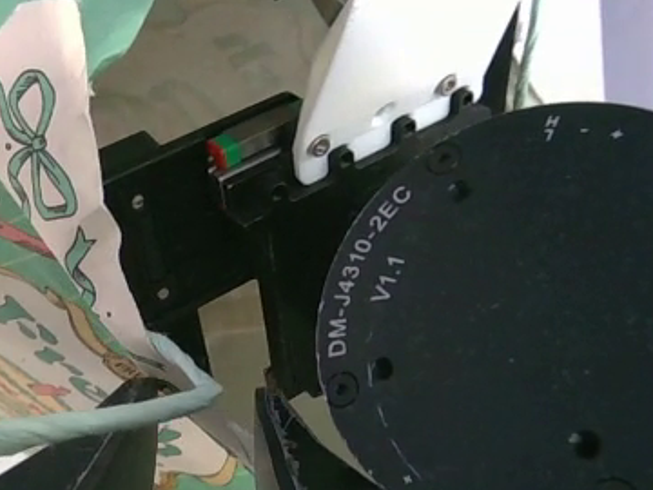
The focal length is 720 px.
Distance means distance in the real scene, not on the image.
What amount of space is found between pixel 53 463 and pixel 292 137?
10.8 cm

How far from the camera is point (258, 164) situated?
17.6 cm

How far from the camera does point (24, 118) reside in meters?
0.141

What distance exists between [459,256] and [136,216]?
9.7cm

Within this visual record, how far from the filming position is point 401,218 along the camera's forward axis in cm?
10.6

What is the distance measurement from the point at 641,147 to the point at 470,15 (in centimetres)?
7.4

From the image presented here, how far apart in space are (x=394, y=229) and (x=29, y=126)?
0.266ft

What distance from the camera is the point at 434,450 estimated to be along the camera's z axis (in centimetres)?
9.3

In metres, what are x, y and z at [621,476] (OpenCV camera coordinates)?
(0.034, 0.027, 0.084)

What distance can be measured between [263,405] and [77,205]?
5.8cm

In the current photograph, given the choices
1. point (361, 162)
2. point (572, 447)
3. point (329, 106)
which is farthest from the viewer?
point (361, 162)

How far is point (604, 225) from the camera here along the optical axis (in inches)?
3.72

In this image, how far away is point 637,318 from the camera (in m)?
0.089

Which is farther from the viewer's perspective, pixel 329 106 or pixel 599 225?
pixel 329 106

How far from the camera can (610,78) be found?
2.486 ft

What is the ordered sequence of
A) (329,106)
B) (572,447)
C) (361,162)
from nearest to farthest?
1. (572,447)
2. (329,106)
3. (361,162)

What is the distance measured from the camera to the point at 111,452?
97 millimetres

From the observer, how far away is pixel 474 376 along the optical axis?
0.093 meters

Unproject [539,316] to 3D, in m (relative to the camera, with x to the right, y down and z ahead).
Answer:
(0.026, 0.009, 0.093)

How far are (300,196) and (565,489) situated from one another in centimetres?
10.9

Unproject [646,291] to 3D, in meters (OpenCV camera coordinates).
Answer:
(0.038, 0.006, 0.090)

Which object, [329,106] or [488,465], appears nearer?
[488,465]
